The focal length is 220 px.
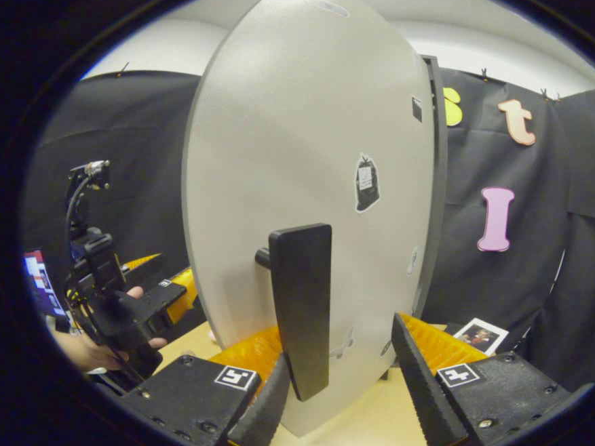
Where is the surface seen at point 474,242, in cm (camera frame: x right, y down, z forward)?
(73.9, 7.2, 72.6)

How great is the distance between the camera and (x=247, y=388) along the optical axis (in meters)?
0.062

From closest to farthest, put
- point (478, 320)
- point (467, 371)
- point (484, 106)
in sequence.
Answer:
1. point (467, 371)
2. point (478, 320)
3. point (484, 106)

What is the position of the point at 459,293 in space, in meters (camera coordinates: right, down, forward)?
(0.705, 0.335, 0.746)

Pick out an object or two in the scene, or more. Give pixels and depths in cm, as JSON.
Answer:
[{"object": "small picture card", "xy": [480, 337], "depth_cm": 42.1}]

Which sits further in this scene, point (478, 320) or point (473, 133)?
point (473, 133)

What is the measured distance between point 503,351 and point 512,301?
14.92 inches

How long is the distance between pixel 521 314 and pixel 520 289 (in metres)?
0.170

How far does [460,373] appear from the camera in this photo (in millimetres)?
51

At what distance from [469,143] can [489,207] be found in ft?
1.123

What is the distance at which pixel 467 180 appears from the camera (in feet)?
2.419

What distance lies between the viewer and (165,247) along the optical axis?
0.943m

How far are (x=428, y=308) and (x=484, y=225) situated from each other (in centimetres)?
49.3

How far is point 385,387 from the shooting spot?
1.388 ft

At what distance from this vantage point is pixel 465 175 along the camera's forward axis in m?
0.739

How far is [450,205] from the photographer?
0.770 m

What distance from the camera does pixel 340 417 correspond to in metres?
0.338

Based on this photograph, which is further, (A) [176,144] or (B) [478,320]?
(A) [176,144]
